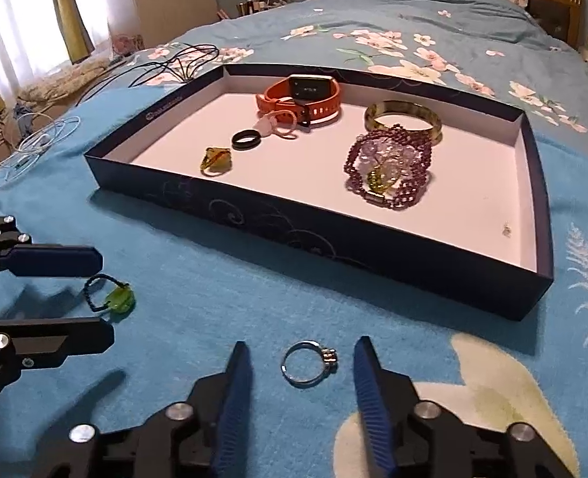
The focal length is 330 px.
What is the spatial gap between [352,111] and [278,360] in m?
0.221

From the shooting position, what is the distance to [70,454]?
5.1 cm

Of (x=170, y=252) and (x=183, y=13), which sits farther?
(x=183, y=13)

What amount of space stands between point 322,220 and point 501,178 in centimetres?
14.5

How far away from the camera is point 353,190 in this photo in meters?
0.194

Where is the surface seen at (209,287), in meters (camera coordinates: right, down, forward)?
(-0.041, 0.023, 0.154)

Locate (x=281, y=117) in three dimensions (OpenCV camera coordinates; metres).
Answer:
(-0.010, -0.098, 0.253)

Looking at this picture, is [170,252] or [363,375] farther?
[170,252]

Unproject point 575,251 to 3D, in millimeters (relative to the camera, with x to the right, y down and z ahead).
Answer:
(170, 2, 146)

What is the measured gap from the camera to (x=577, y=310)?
0.120 metres

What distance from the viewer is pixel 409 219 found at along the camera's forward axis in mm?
173

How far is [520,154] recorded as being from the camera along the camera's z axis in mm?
202

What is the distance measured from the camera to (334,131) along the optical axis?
9.65 inches

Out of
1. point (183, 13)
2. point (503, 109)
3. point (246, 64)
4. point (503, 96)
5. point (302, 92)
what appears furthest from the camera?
point (183, 13)

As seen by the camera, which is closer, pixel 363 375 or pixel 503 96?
pixel 363 375

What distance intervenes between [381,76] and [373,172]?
12.7 cm

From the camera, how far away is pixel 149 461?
0.055 meters

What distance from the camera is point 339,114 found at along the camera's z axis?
0.872 feet

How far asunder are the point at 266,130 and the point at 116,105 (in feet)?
0.885

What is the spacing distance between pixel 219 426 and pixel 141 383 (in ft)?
0.235

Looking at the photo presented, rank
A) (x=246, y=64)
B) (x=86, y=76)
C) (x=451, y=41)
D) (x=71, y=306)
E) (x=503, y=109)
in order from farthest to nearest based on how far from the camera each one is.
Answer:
1. (x=86, y=76)
2. (x=451, y=41)
3. (x=246, y=64)
4. (x=503, y=109)
5. (x=71, y=306)

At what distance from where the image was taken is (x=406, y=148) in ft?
0.624

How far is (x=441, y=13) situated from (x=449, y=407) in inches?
68.37
